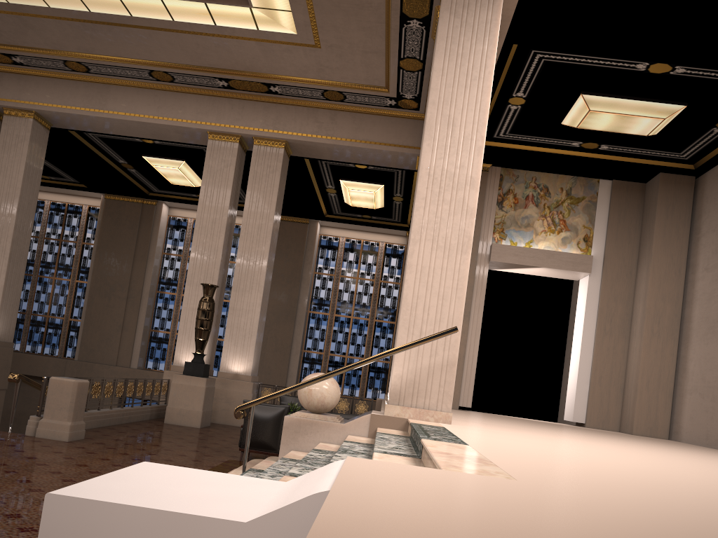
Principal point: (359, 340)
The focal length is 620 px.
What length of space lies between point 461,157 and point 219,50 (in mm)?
7324

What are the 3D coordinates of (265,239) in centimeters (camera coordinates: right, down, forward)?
(-206, -220, 1359)

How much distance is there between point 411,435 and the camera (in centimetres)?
581

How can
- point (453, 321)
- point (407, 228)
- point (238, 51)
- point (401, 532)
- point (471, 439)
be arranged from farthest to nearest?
point (407, 228) > point (238, 51) > point (453, 321) > point (471, 439) > point (401, 532)

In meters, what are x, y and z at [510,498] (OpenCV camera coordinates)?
(0.54, 0.57, 2.21)

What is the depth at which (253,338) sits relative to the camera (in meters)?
13.5

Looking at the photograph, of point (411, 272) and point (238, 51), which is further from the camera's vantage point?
point (238, 51)

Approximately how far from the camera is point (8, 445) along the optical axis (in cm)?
722

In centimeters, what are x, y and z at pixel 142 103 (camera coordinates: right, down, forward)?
(-482, -527, 1376)

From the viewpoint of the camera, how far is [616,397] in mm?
13039

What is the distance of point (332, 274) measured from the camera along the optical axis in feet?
68.6

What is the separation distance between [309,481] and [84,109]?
46.1 feet

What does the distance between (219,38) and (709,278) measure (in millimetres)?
10277

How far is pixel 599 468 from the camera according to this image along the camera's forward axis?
385 centimetres

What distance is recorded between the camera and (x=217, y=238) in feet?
44.8

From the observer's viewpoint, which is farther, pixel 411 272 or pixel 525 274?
pixel 525 274

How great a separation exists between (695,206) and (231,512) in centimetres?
1322

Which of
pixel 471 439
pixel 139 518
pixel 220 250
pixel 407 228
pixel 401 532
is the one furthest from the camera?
pixel 407 228

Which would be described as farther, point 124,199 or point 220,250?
point 124,199

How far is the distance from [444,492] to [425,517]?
19.0 inches

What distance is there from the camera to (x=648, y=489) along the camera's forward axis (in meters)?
3.10

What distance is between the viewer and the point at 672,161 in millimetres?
12396

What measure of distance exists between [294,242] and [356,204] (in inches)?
135
